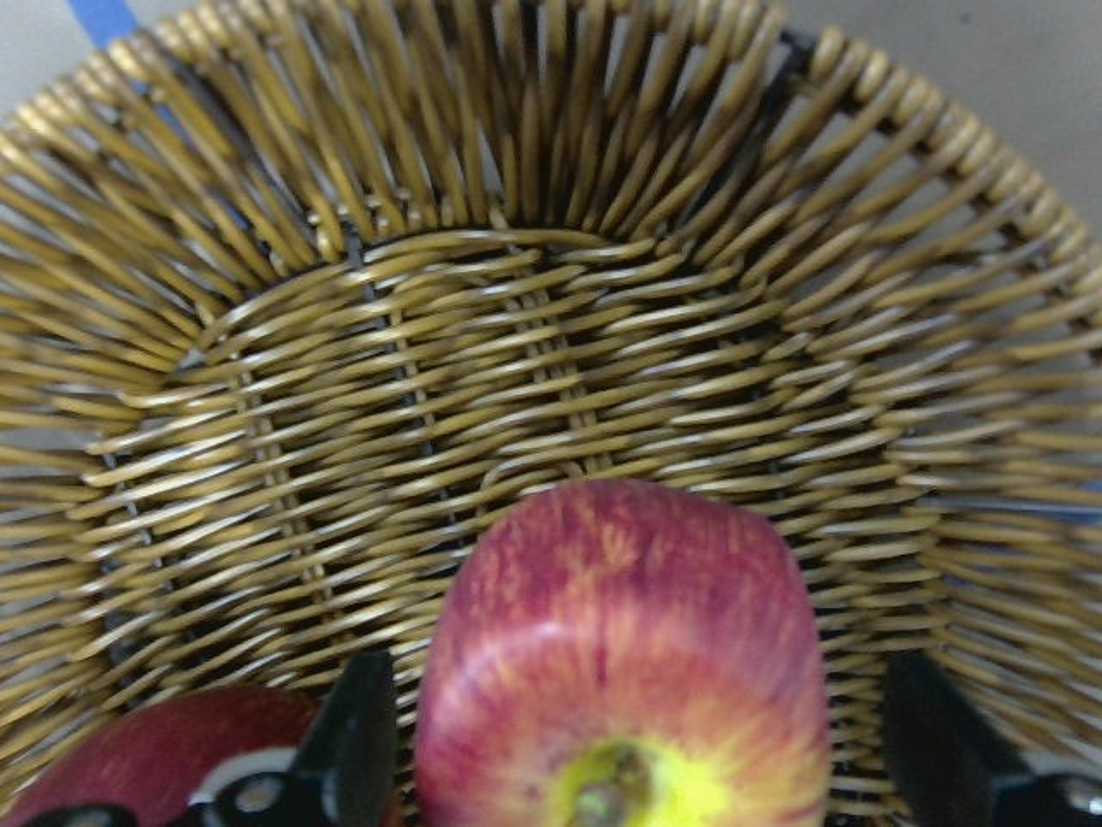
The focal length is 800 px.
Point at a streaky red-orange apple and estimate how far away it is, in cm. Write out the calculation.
Position in the image: (625, 667)
Endpoints: (429, 653), (820, 653)
Span in the image = 820 - 429 = 391 px
Actual span ≈ 6.2 cm
Depth = focal length * actual span / span in the image = 800 * 6.2 / 391 = 12.7 cm
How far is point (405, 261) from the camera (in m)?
0.17
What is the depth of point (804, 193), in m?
0.14
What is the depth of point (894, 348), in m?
0.16
